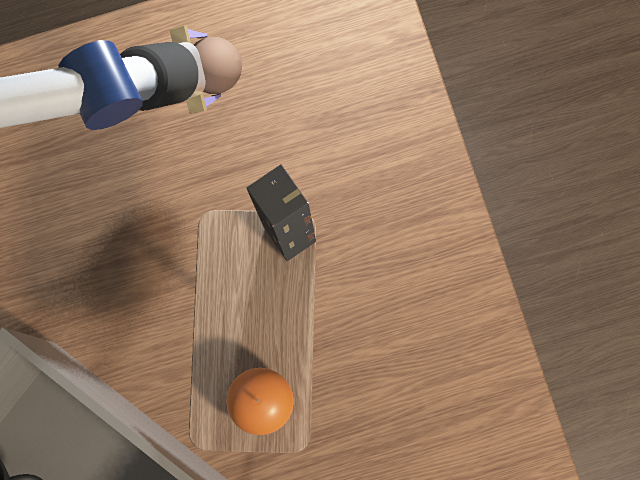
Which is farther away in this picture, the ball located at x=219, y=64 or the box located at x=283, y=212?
ball
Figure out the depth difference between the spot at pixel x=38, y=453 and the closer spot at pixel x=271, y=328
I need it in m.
0.25
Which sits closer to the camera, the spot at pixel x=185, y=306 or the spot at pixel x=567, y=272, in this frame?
spot at pixel x=185, y=306
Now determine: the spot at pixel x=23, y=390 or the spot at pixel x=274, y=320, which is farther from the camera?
spot at pixel x=23, y=390
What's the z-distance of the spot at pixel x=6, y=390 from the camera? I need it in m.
1.36
